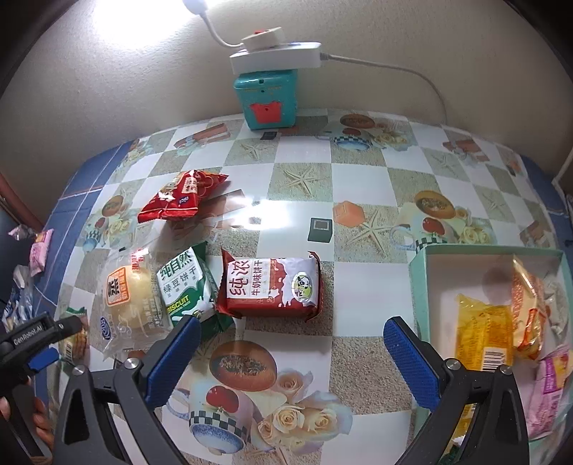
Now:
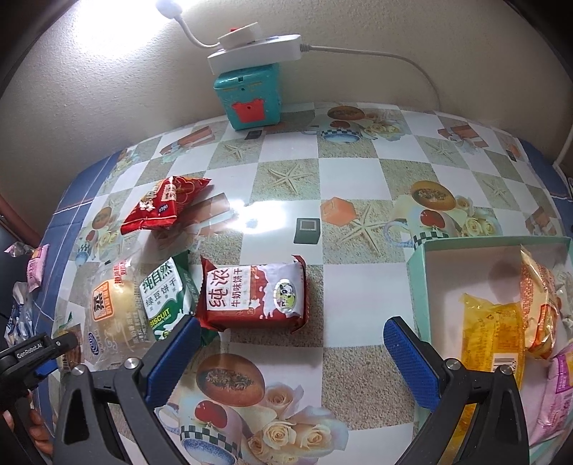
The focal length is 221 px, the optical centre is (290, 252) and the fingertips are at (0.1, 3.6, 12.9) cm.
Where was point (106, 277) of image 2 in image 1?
[122, 263]
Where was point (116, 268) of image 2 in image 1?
[134, 254]
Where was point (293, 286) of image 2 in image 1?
[309, 278]
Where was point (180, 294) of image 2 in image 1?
[200, 282]
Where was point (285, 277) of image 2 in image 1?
[303, 270]
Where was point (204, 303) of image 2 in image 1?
[224, 291]
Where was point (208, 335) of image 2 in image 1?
[225, 322]
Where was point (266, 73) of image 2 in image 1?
[286, 77]
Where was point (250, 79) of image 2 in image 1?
[270, 82]
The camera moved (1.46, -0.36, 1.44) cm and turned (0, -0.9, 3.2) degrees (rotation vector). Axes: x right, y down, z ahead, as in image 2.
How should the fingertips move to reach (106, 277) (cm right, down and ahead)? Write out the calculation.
Same point in image 1: (122, 263)
Lens distortion: too large to triangulate
Depth by eye ≈ 13.7 cm
Right of the camera ≈ -15.5 cm
Down from the camera ≈ 2.2 cm
From the fingertips = (right, down, depth) − fingertips = (-15.5, 2.2, 13.7) − (0.1, 3.6, 12.9) = (-15.6, -1.4, 0.8) cm
If I closed now, would that point be between the fingertips? no
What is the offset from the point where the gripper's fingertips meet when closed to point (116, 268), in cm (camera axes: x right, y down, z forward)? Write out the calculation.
Same point in image 1: (134, 254)
Lens distortion: too large to triangulate
Depth by eye ≈ 14.4 cm
Right of the camera ≈ -14.7 cm
Down from the camera ≈ 1.4 cm
From the fingertips = (right, down, depth) − fingertips = (-14.7, 1.4, 14.4) − (0.1, 3.6, 12.9) = (-14.8, -2.2, 1.5) cm
If I closed now, would that point be between the fingertips? no
